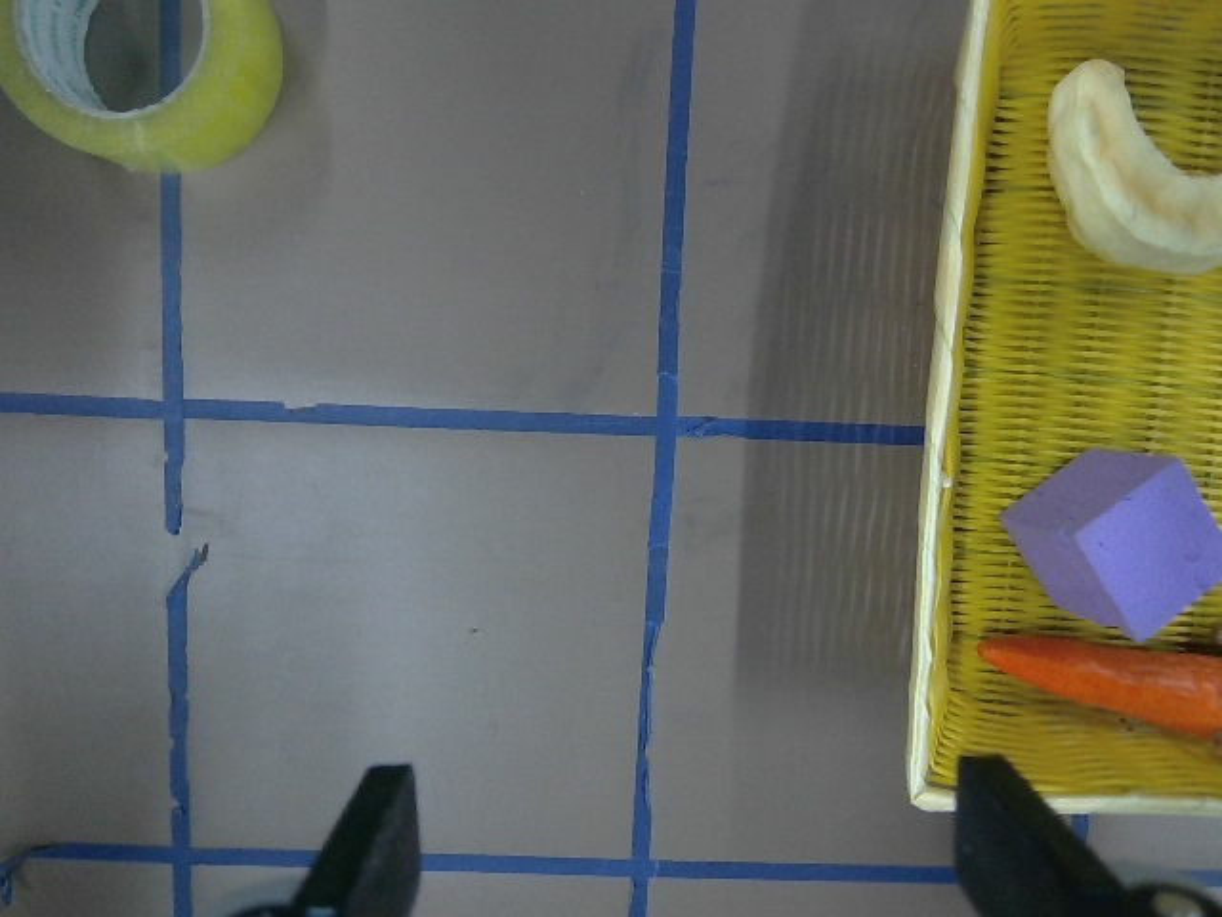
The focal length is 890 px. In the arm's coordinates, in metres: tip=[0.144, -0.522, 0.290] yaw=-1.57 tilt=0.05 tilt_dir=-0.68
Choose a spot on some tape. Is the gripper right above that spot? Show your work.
Tape: pixel (210, 119)
Spot straight below the gripper: (626, 537)
Gap right in the picture: about -0.178 m
Gap up in the picture: about 0.195 m
Picture right, in the arm's axes = (cos(yaw), sin(yaw)) = (cos(-1.57), sin(-1.57)) = (0.001, -1.000)
Picture up, in the arm's axes = (-sin(yaw), cos(yaw)) = (1.000, 0.001)
Move = gap right * picture right + gap up * picture up = -0.178 * (0.001, -1.000) + 0.195 * (1.000, 0.001) = (0.195, 0.178) m
Goal = tip + move = (0.144, -0.522) + (0.195, 0.178) = (0.339, -0.344) m
Length of the move = sqrt(0.195^2 + 0.178^2) = 0.264 m
Lined up (within 0.02 m)? 0.264 >= 0.02, so no
